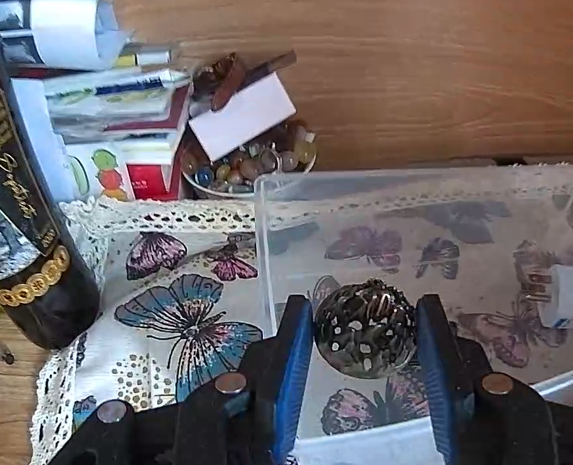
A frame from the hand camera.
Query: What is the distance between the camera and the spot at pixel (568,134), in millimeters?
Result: 401 mm
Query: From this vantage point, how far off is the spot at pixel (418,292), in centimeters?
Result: 26.1 cm
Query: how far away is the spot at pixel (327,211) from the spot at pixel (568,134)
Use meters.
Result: 0.342 m
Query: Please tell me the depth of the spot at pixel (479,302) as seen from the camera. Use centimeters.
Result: 25.0 cm
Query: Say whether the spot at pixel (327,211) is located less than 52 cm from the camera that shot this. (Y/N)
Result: Y
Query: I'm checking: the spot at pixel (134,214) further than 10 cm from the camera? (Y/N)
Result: Y
